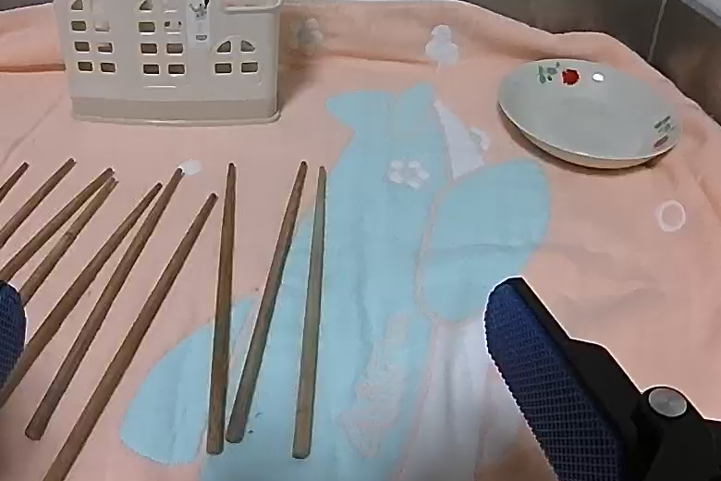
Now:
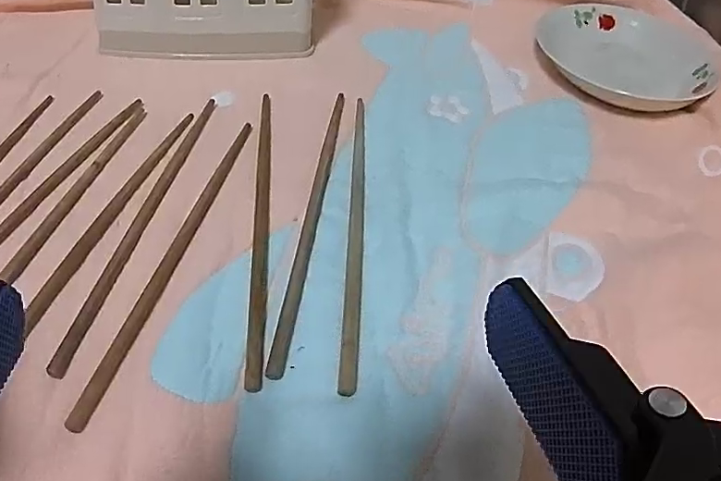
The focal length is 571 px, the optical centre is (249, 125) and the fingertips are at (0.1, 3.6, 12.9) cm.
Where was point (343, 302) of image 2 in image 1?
[299, 370]
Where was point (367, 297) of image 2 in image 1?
[322, 365]
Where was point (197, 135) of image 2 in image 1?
[165, 204]
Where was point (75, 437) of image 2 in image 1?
out of view
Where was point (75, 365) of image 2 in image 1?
[51, 428]
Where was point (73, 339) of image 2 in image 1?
[49, 403]
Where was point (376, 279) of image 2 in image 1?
[332, 347]
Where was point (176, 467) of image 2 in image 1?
out of view
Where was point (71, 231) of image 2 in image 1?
[47, 299]
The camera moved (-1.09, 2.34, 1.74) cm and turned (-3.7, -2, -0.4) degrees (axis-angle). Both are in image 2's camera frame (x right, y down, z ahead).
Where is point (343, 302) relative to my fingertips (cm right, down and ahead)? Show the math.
In image 1: (299, 370)
Lens distortion: too large to triangulate
Estimated depth ≈ 27.3 cm
Right of the camera ≈ 4.7 cm
Down from the camera ≈ 8.9 cm
Offset = (right, down, depth) − fingertips = (4.7, 8.9, 27.3) − (0.1, 3.6, 12.9) = (4.6, 5.3, 14.4) cm
If I closed now, would that point be between the fingertips? no
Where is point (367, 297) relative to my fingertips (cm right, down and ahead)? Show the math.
In image 1: (322, 365)
Lens distortion: noticeable, but triangulation still works here
Without the rotation = (322, 365) rotated by (3.7, 2, 0.4) degrees = (339, 324)
Shift in x = 339 − 367 = -28 px
Pixels from centre = 339 − 249 = 90 px
Depth = (focal length × move right − pixels from centre × move ahead) ÷ shift = (571 × (-1.09) − 90 × 1.74) ÷ (-28) = (-622.39 − 156.6) ÷ (-28) = -778.99 ÷ (-28) = 27.8 cm
Right of the camera ≈ 6.0 cm
Down from the camera ≈ 8.8 cm
Offset = (right, down, depth) − fingertips = (6.0, 8.8, 27.8) − (0.1, 3.6, 12.9) = (5.9, 5.2, 14.9) cm
If I closed now, would that point be between the fingertips? no
